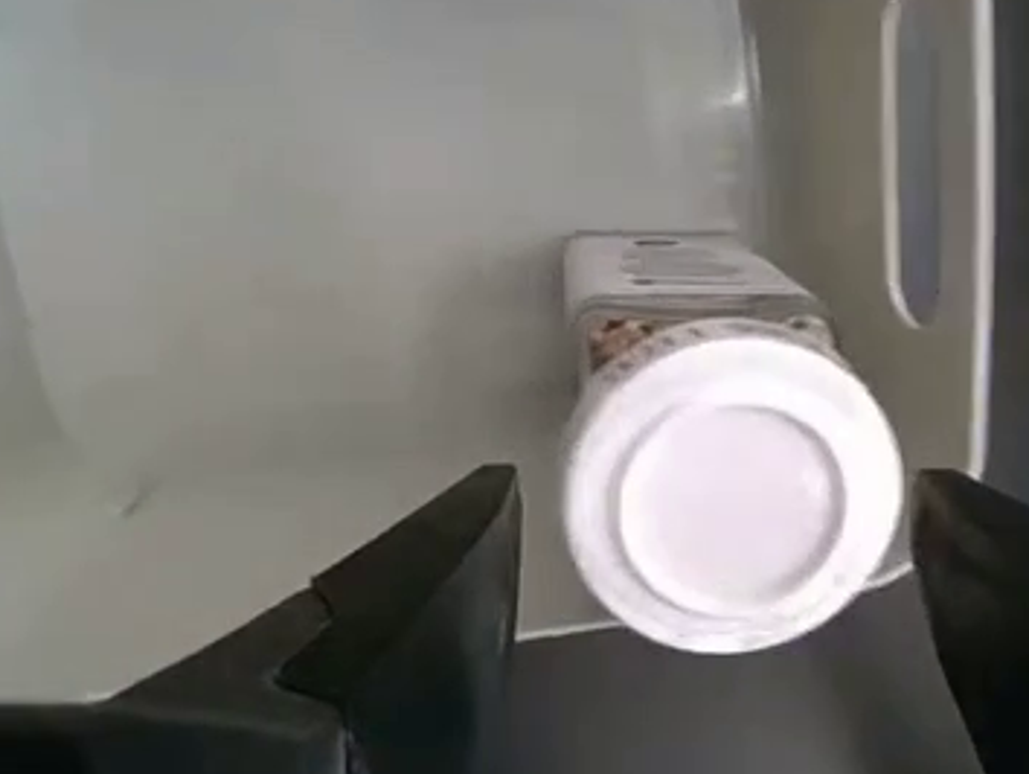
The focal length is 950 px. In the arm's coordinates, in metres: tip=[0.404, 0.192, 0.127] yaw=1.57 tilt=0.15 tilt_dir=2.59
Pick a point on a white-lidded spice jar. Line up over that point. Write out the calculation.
White-lidded spice jar: pixel (733, 481)
Where the gripper would land: (708, 487)
Gap right in the image ≈ 0.003 m
Gap up in the image ≈ 0.000 m
Image right, in the arm's axes = (cos(yaw), sin(yaw)) = (cos(1.57), sin(1.57)) = (0.001, 1.000)
Image up, in the arm's axes = (-sin(yaw), cos(yaw)) = (-1.000, 0.001)
Move = gap right · image right + gap up · image up = 0.003 · (0.001, 1.000) + 0.000 · (-1.000, 0.001) = (0.000, 0.003) m
Goal = tip + move = (0.404, 0.192) + (0.000, 0.003) = (0.404, 0.195) m
Distance to move = √(0.000² + 0.003²) = 0.003 m
Lined up to begin with (within 0.02 m)? 0.003 < 0.02, so yes
